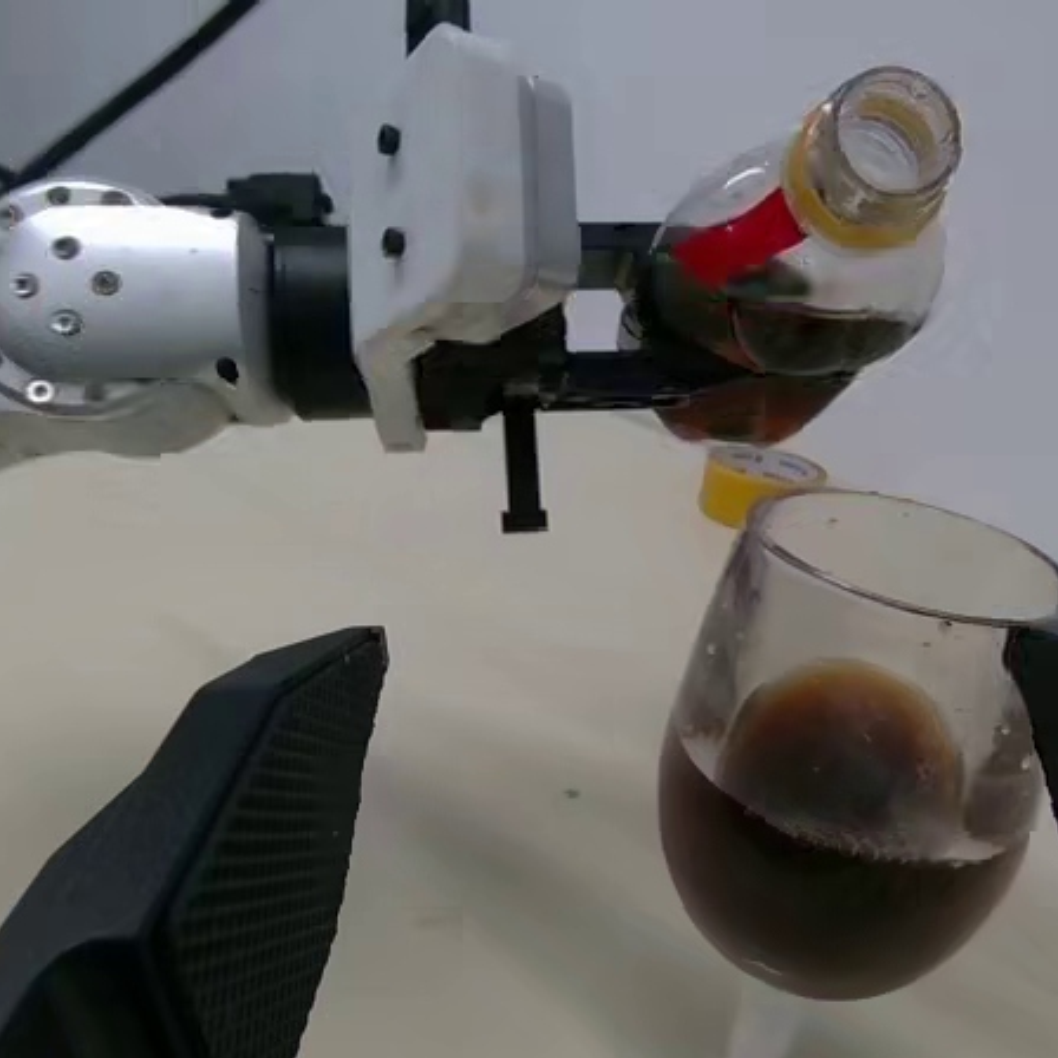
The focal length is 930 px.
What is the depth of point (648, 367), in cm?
22.5
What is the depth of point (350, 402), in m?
0.223
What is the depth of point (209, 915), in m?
0.061
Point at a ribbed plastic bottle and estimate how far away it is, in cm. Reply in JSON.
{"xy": [801, 249], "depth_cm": 17.7}
